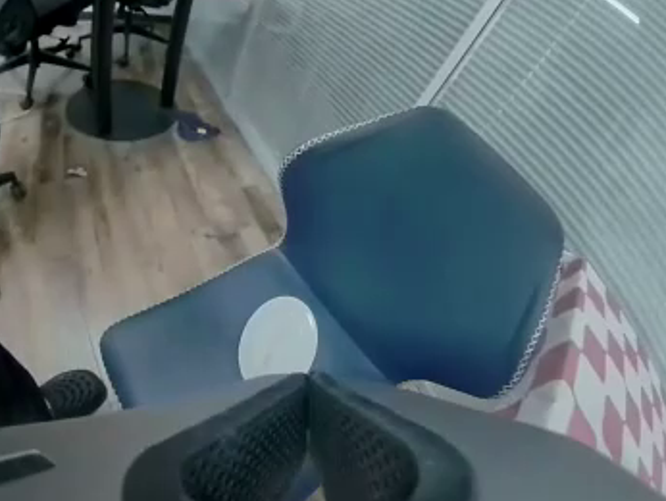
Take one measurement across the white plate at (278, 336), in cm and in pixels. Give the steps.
Real size ≈ 13.3 cm
Edges: (241, 338), (316, 338)
Size in the image = 316 - 241 = 75 px
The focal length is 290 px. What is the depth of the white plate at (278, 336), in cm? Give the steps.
Distance = focal length * real size / size in the image = 290 * 13.3 / 75 = 51.4 cm
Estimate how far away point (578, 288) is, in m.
0.410
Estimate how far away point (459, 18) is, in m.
0.638
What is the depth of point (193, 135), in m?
1.446
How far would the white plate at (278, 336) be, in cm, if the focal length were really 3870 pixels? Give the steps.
Distance = focal length * real size / size in the image = 3870 * 13.3 / 75 = 686.3 cm
